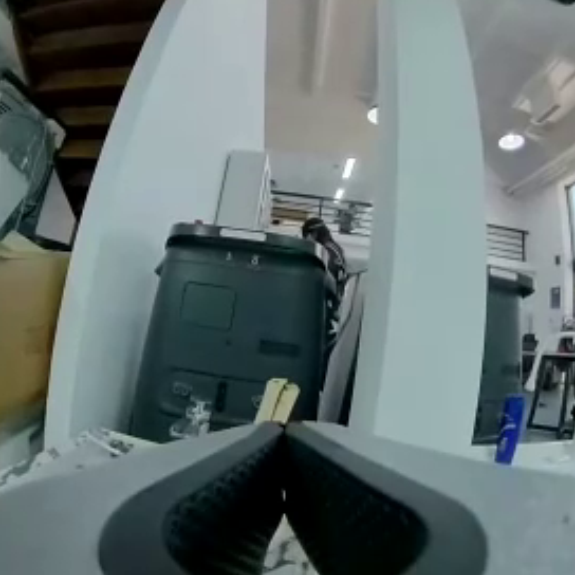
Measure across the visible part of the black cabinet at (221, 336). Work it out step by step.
True size ≈ 54.8 cm
Opposite edges: (148, 323), (324, 355)
Size in the image = √((324 − 148)² + (355 − 323)²) = 179 px
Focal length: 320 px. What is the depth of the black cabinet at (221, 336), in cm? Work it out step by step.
Distance = focal length × true size ÷ size in the image = 320 × 54.8 ÷ 179 = 98.0 cm
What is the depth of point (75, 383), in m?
0.801
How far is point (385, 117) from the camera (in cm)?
78.4
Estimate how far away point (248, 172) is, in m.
2.129
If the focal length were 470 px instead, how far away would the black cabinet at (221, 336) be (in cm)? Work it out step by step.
Distance = focal length × true size ÷ size in the image = 470 × 54.8 ÷ 179 = 143.9 cm
